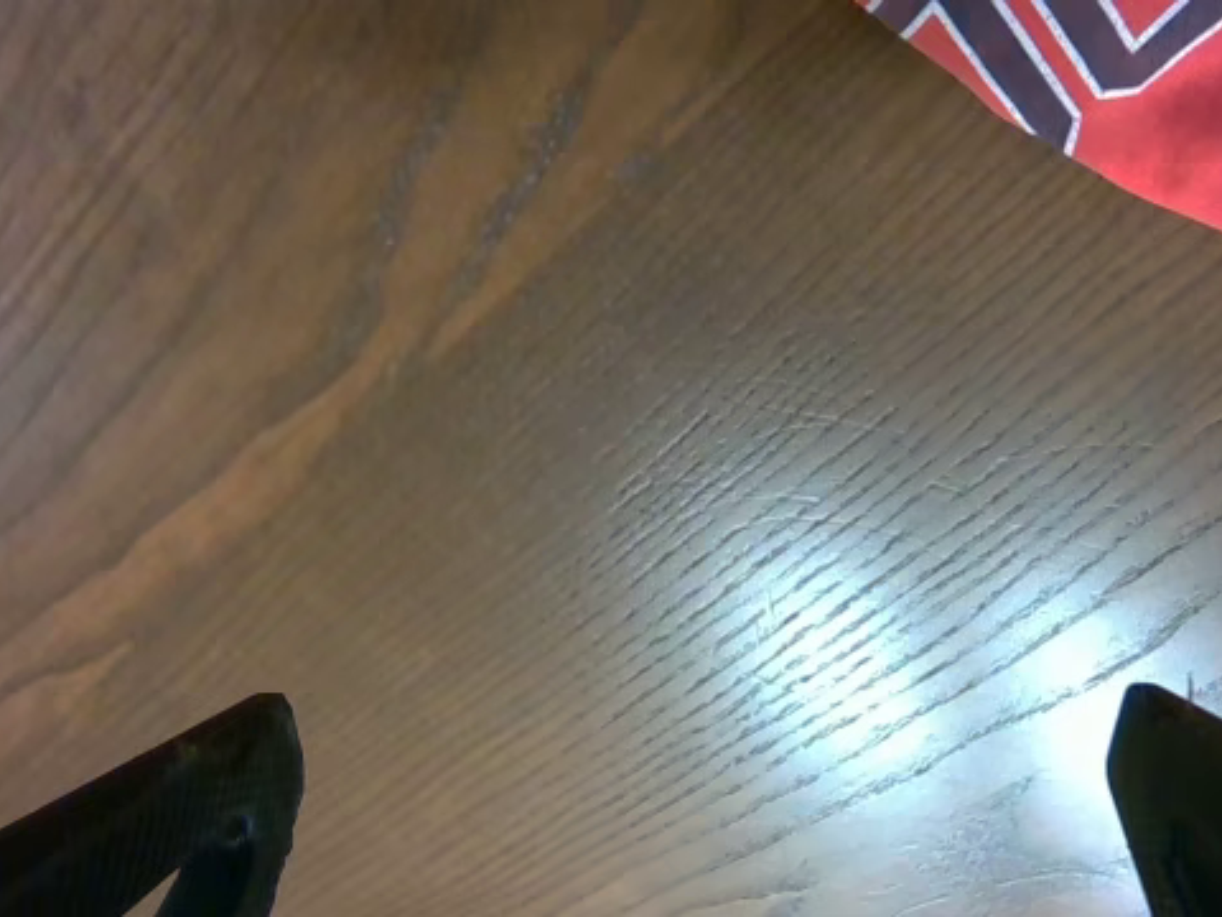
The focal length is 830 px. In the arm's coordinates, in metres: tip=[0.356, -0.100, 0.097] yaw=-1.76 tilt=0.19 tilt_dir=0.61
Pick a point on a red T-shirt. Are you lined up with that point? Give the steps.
Red T-shirt: pixel (1200, 98)
Where the gripper would land: (761, 467)
Gap right in the image ≈ 0.081 m
Gap up in the image ≈ 0.081 m
Image right, in the arm's axes = (cos(yaw), sin(yaw)) = (cos(-1.76), sin(-1.76)) = (-0.188, -0.982)
Image up, in the arm's axes = (-sin(yaw), cos(yaw)) = (0.982, -0.188)
Move = gap right × image right + gap up × image up = 0.081 × (-0.188, -0.982) + 0.081 × (0.982, -0.188) = (0.064, -0.095) m
New position = tip + move = (0.356, -0.100) + (0.064, -0.095) = (0.420, -0.195) m
Distance to move = √(0.064² + (-0.095)²) = 0.115 m
Lined up (within 0.02 m)? 0.115 ≥ 0.02, so no
